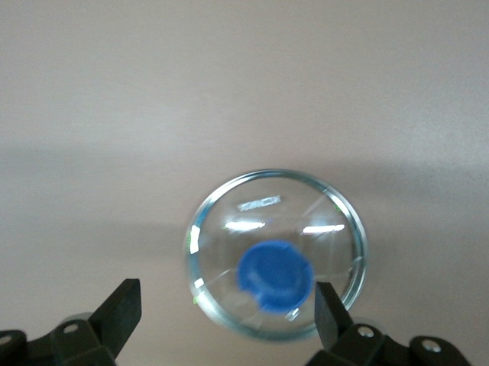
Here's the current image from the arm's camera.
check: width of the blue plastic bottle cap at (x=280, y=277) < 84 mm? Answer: yes
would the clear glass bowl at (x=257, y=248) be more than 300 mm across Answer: no
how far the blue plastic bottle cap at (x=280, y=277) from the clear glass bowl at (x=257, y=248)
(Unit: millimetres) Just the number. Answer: 29
